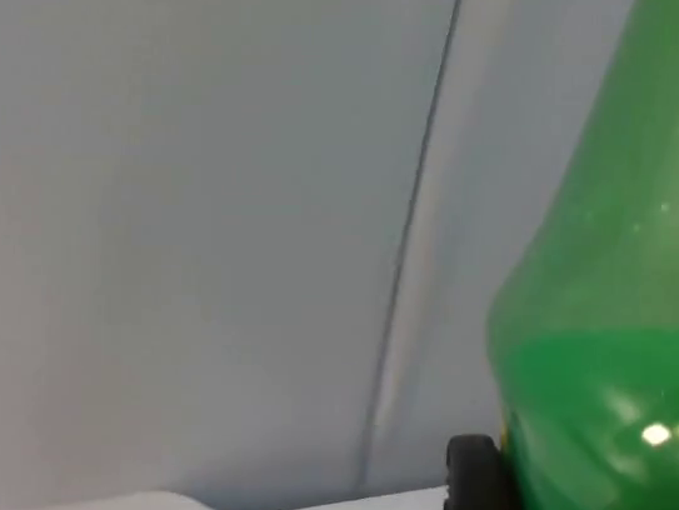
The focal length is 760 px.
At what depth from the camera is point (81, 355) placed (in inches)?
14.71

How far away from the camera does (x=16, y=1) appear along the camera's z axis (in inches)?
10.21

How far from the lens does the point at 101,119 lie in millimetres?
293

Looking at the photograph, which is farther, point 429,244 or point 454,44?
point 429,244

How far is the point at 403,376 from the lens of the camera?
44.8 centimetres

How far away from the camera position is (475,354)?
1.478 feet

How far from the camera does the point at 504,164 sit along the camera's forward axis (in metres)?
0.35

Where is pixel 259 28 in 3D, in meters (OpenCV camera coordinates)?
(-0.029, -0.083, 0.284)

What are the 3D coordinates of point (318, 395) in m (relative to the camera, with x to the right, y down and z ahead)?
(-0.012, 0.081, 0.441)

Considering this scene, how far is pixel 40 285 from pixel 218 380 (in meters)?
0.11

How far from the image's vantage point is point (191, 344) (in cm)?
38.7

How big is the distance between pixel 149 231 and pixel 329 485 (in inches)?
9.61

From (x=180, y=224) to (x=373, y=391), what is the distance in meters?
0.17

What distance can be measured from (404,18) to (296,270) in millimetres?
130

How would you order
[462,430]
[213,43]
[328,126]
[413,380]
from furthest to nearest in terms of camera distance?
[462,430], [413,380], [328,126], [213,43]

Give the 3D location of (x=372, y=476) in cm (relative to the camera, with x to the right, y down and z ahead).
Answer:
(2.2, 14.8, 50.6)

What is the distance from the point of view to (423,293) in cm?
40.3

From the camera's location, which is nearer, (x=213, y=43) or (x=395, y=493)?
(x=213, y=43)

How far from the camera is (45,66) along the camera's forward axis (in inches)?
10.86

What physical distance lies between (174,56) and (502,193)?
0.545 ft

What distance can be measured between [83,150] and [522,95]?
0.18 meters

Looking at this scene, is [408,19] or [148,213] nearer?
[408,19]

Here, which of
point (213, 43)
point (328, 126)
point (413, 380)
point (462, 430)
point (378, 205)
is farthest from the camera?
point (462, 430)
